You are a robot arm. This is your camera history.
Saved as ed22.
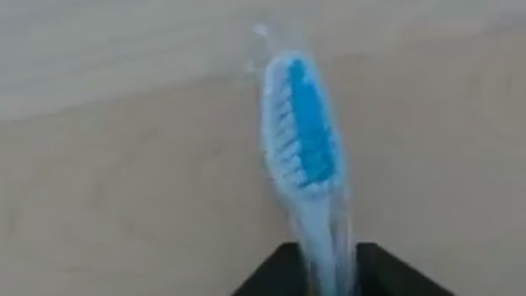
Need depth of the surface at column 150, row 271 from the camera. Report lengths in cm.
~9.4 centimetres
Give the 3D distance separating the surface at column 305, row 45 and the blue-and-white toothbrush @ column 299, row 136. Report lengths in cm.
~2.0 centimetres
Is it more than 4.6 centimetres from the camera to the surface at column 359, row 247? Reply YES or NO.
YES
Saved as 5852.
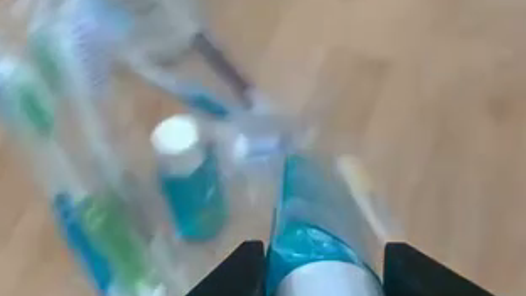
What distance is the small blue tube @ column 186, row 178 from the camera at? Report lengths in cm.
~27.4 centimetres
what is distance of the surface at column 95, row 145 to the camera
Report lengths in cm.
~22.8 centimetres
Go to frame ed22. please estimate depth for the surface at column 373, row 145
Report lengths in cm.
~10.5 centimetres
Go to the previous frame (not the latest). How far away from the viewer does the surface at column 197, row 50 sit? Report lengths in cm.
~11.0 centimetres
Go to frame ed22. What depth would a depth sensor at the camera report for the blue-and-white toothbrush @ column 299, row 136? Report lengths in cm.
~10.4 centimetres
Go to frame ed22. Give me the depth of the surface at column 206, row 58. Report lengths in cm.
~11.0 centimetres
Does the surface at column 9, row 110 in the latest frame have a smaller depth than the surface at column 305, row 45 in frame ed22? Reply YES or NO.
NO
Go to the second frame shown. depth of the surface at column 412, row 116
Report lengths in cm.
~38.1 centimetres
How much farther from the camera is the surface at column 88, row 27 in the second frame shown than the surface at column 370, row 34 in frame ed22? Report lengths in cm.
11.5 centimetres
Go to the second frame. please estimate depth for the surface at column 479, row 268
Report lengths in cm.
~31.9 centimetres
